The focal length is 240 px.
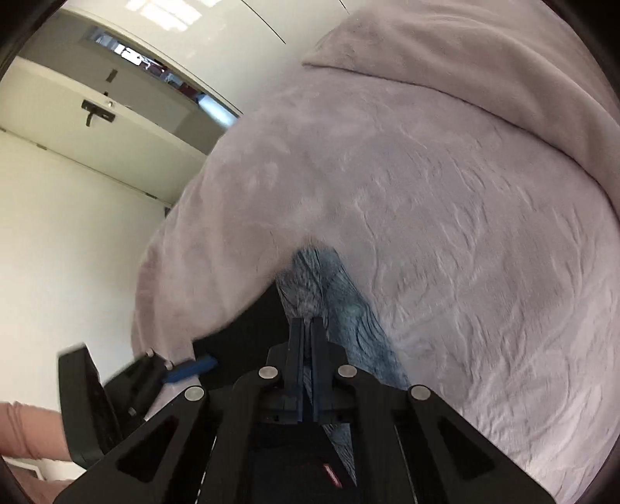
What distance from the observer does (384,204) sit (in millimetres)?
165

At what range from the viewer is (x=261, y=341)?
196mm

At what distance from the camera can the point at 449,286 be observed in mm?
129

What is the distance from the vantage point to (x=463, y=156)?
0.446ft

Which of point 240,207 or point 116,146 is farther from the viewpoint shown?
point 116,146

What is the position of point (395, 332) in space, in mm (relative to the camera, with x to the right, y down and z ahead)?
(57, 44, 142)

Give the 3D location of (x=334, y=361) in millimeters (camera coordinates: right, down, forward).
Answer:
(11, 38, 87)

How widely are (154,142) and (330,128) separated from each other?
125.7 cm

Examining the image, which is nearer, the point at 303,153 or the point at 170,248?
the point at 303,153

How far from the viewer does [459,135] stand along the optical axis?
139 mm

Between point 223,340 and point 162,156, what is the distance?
1.355 metres

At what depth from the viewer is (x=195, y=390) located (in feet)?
0.213

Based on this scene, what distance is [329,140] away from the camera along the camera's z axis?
0.208 m

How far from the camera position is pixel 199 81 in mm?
805

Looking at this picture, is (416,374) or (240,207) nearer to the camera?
(416,374)

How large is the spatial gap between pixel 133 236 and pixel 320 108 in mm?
1553

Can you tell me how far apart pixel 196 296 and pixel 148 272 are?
0.153 m

